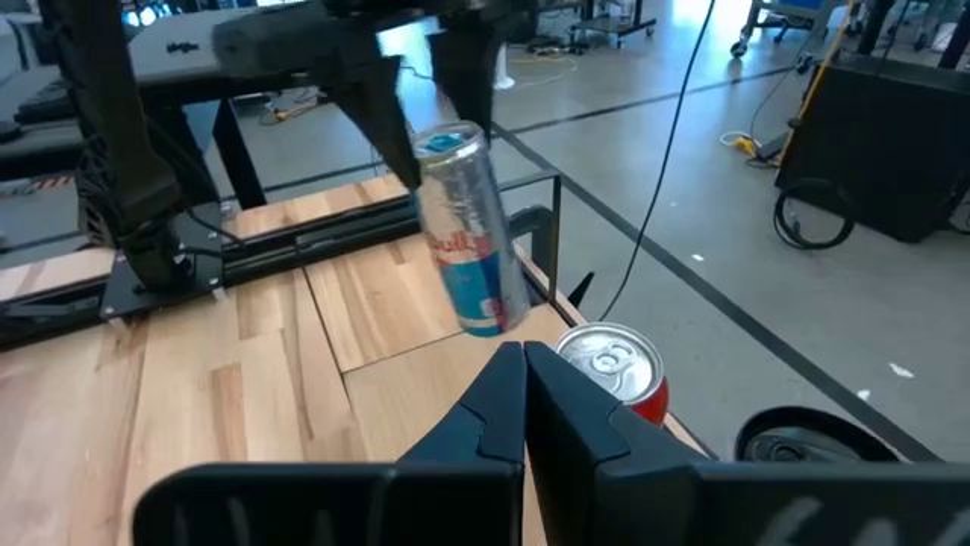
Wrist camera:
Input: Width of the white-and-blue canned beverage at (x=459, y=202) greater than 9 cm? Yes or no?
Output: no
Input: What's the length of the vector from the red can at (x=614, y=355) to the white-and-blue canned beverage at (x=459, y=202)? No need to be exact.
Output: around 12 cm
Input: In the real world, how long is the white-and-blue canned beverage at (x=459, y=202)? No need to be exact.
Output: around 14 cm
